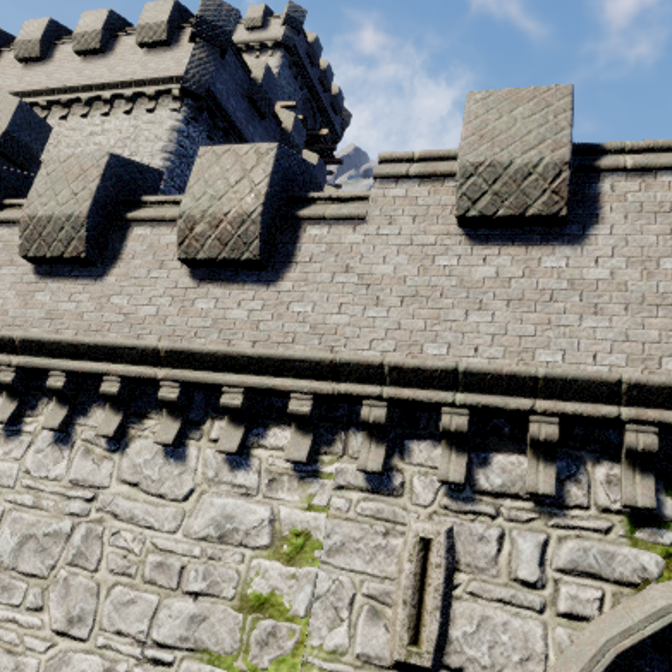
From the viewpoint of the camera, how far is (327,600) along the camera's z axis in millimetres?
6506

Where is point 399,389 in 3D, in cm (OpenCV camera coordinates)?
(79, 64, 668)

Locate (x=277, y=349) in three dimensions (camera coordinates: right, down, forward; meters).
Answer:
(-0.75, 0.17, 7.34)

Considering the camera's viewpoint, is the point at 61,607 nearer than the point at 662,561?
No

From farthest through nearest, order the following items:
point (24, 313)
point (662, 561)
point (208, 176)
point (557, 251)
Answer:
point (24, 313) → point (208, 176) → point (557, 251) → point (662, 561)

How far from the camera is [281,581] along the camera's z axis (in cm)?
680

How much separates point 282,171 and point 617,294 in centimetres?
491

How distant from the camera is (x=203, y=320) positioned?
26.1 ft

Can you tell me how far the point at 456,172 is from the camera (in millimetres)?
7296

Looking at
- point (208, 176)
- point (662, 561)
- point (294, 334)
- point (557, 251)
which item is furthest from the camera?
point (208, 176)

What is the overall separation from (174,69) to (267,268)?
1576 centimetres

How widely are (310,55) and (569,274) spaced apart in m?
38.8

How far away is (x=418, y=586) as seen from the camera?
20.1 feet

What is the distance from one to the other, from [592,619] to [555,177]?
4.91 m

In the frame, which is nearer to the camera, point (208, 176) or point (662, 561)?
point (662, 561)

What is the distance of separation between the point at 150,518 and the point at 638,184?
25.1 ft

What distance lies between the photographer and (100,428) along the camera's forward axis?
8.25 metres

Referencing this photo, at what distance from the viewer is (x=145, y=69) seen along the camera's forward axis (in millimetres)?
20708

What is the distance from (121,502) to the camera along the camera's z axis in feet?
26.0

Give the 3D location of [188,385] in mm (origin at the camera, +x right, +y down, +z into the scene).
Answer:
(-2050, 689, 7952)

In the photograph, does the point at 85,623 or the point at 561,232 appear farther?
the point at 85,623

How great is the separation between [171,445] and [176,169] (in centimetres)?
1423

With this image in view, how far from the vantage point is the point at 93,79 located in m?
21.5
